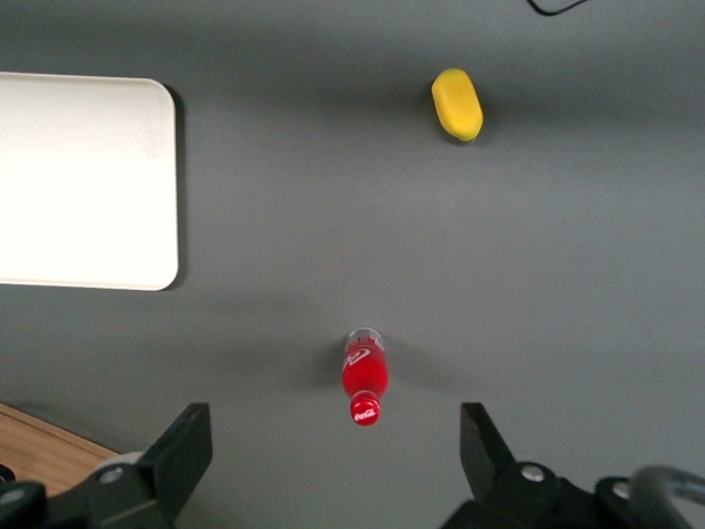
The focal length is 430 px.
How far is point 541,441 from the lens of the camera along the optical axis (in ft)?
1.975

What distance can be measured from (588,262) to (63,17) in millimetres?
734

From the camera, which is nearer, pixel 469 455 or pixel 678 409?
pixel 469 455

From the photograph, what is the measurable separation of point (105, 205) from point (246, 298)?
0.219 m

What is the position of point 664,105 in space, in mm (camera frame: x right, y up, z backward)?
(388, 202, -531)

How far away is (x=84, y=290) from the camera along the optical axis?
569 millimetres

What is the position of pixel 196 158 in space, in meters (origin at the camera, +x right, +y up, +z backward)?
(-0.207, 0.137, -0.542)

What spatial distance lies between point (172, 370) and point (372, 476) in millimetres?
322

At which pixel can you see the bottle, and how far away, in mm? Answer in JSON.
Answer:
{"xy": [364, 376], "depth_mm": 444}

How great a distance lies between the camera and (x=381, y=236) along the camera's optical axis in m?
0.557

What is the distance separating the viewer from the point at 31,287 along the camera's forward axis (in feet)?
1.865

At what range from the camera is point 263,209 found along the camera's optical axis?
0.552m

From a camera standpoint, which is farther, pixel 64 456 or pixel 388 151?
pixel 64 456

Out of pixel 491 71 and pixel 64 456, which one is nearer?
pixel 491 71

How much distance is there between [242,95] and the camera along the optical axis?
20.86 inches

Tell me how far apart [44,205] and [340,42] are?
0.437 metres

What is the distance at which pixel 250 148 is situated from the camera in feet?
1.772

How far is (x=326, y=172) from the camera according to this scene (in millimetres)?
545
